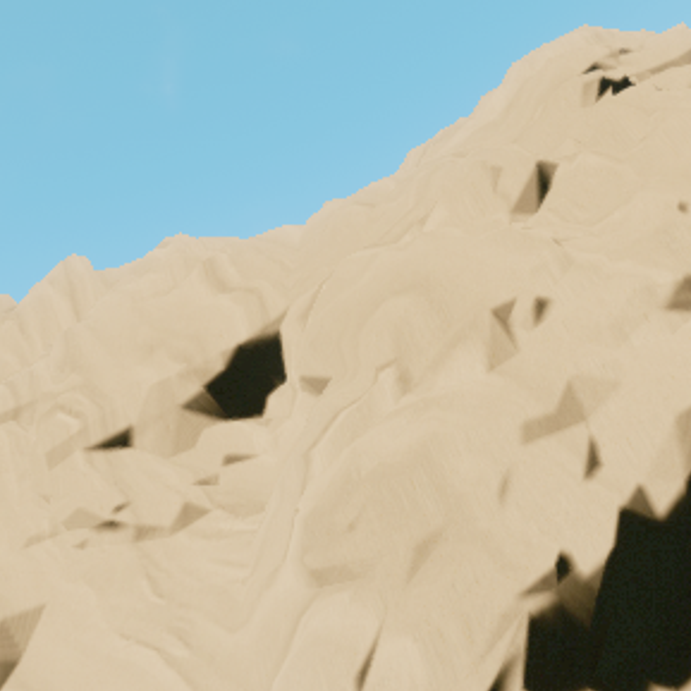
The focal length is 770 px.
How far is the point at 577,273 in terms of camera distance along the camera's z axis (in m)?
13.3

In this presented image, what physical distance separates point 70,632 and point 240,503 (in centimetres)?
399

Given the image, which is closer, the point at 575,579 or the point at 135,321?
the point at 575,579

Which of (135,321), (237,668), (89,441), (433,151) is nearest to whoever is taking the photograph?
(237,668)

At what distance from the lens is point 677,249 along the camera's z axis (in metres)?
13.0

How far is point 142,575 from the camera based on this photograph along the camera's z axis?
52.5ft

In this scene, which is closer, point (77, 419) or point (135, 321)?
point (77, 419)

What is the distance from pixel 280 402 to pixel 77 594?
581 centimetres

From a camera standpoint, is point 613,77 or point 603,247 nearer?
point 603,247

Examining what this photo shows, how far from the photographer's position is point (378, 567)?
11.7m

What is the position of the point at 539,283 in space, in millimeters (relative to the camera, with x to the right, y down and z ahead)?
(3142, -1135, 13254)

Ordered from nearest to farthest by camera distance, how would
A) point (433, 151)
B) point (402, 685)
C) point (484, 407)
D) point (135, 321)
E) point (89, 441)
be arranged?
point (402, 685)
point (484, 407)
point (89, 441)
point (135, 321)
point (433, 151)

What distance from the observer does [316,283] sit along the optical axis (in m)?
18.6

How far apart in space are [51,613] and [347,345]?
7734 millimetres

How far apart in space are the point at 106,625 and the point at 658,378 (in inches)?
420

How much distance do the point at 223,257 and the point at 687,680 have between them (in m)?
13.7

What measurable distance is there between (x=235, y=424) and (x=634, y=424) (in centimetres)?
947

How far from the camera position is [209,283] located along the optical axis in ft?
66.6

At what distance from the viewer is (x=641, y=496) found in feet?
37.8

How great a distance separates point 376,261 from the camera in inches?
622

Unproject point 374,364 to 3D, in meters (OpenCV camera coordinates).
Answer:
(0.43, 0.24, 13.95)

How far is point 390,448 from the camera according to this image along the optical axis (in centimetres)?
1238

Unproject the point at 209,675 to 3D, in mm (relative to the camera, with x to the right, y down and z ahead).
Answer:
(-2321, 5184, 13546)
